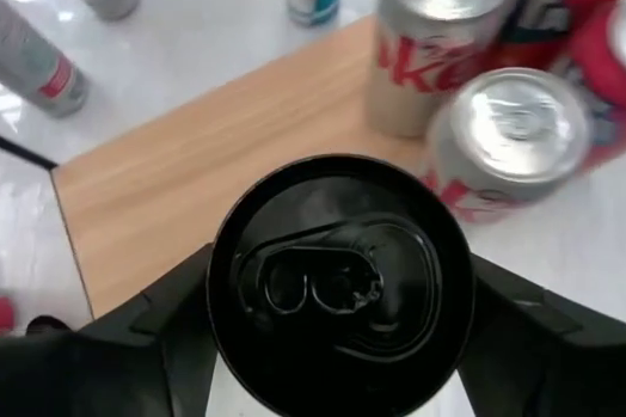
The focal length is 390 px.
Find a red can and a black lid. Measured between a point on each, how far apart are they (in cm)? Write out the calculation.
Red can: at (553, 8), depth ≈ 20.5 cm
Black lid: at (342, 273), depth ≈ 8.1 cm
Offset in the image plane ≈ 17.5 cm
Depth offset = 20.5 - 8.1 = 12.4 cm
Distance = √(offset in the image plane² + depth offset²) = √(17.5² + 12.4²) = 21.4 cm
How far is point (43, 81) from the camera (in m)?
0.336
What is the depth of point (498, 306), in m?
0.073
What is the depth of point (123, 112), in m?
0.379
